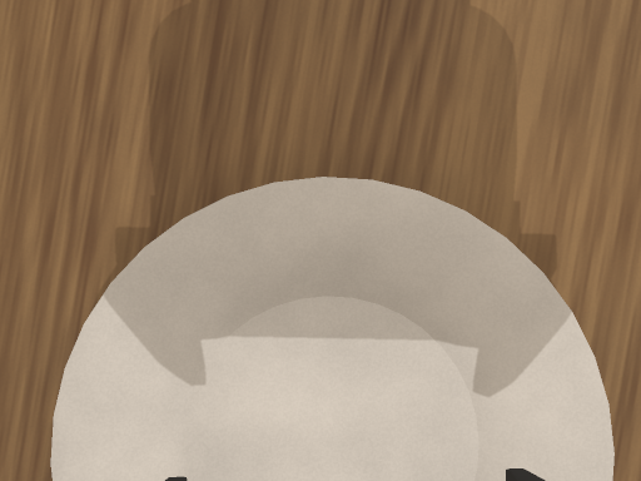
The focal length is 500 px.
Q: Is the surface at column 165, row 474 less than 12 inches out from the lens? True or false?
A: True.
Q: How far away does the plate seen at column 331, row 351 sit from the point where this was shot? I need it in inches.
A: About 6.1 inches.
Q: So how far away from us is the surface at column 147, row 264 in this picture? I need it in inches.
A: About 5.7 inches.
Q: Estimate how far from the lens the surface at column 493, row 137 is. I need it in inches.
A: About 6.2 inches.
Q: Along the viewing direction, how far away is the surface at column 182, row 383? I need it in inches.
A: About 6.1 inches.
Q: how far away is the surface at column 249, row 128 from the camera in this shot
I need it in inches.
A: About 6.3 inches.
